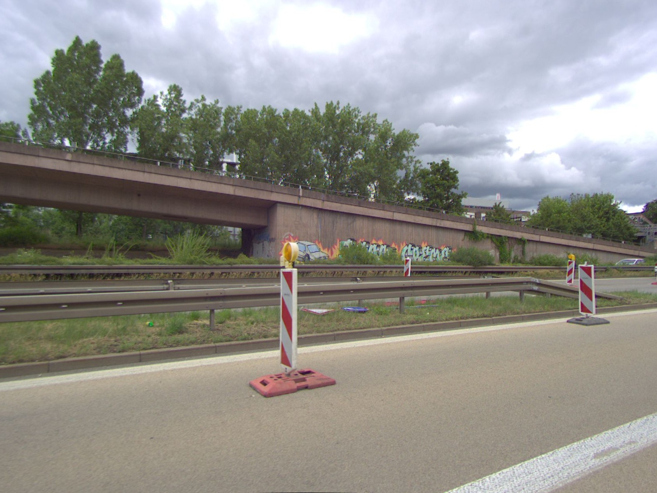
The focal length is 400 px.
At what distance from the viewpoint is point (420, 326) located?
25.4 ft

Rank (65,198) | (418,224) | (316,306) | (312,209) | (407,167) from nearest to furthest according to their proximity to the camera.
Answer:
(316,306) → (65,198) → (312,209) → (418,224) → (407,167)

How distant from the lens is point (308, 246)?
32.5 meters

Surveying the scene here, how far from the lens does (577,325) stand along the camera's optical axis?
877 centimetres

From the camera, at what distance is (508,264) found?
25765 mm

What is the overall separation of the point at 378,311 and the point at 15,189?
2760 centimetres

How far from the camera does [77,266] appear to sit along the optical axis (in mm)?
14339

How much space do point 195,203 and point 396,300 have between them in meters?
25.1

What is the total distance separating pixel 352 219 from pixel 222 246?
509 inches

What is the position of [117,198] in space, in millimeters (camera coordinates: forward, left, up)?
(27771, 14832, 3272)

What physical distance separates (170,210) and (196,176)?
11.8 feet

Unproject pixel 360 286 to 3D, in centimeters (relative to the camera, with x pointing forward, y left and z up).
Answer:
(775, -60, -73)

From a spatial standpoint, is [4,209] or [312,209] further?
[4,209]

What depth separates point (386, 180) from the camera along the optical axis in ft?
173

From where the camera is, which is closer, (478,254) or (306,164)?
(478,254)

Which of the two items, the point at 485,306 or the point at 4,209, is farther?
the point at 4,209

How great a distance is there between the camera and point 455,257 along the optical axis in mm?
24271

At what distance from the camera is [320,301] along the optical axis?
871 cm

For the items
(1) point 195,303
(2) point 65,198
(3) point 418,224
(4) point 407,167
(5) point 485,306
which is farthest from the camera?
(4) point 407,167

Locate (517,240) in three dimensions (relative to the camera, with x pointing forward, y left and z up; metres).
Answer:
(44.75, -20.35, 0.59)

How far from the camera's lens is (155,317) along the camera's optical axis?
6814mm

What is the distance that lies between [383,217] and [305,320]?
29.9 m

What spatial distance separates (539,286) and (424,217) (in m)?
27.6
